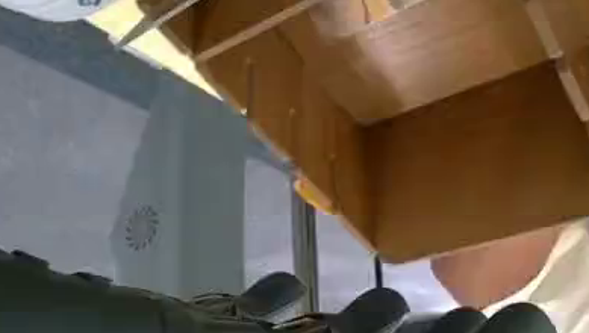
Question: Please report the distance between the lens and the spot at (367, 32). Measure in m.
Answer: about 0.249 metres

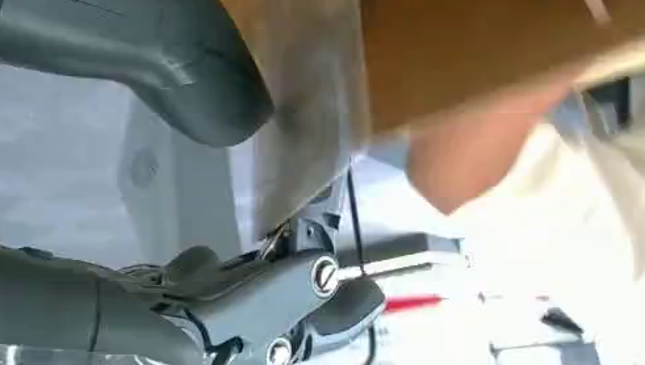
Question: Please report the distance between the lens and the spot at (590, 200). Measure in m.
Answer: about 0.566 metres

